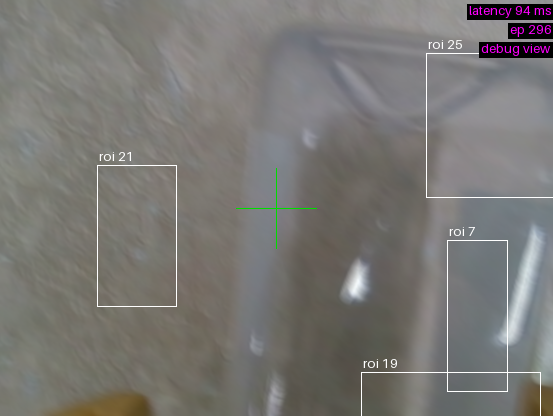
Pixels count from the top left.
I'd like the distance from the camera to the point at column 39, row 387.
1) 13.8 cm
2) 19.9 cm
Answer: 1
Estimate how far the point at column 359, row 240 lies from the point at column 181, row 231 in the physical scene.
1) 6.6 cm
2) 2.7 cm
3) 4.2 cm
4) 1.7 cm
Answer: 3
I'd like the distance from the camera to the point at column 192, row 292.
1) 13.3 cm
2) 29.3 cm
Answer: 1
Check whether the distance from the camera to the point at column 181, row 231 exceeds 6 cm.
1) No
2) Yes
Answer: 2
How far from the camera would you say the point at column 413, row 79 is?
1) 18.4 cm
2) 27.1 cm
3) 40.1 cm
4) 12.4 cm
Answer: 4
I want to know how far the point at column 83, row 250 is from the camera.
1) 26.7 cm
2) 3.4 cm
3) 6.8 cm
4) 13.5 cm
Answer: 4
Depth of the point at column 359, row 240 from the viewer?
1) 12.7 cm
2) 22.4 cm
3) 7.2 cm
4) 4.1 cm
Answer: 1
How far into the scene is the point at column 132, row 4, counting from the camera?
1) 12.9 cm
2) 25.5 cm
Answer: 1
